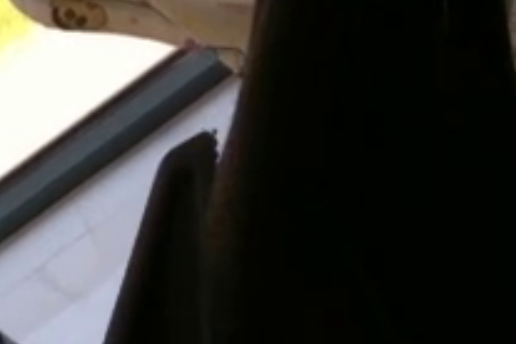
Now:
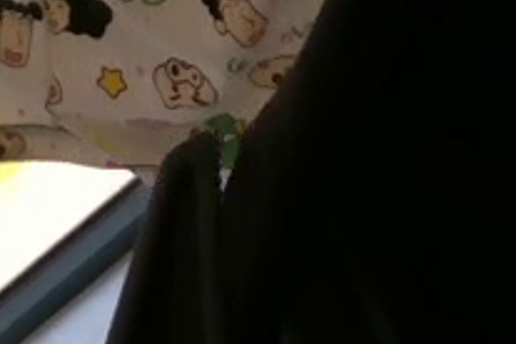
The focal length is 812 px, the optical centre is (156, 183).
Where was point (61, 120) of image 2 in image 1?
out of view
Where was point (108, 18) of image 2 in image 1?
out of view
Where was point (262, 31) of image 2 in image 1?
out of view
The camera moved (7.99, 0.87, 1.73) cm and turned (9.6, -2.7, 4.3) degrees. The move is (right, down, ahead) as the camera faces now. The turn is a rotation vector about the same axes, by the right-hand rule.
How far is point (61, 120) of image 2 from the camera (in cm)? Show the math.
In image 1: out of view, so can't triangulate
Depth ≈ 56.1 cm
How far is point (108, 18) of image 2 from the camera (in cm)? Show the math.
In image 1: out of view, so can't triangulate
Depth ≈ 49.1 cm
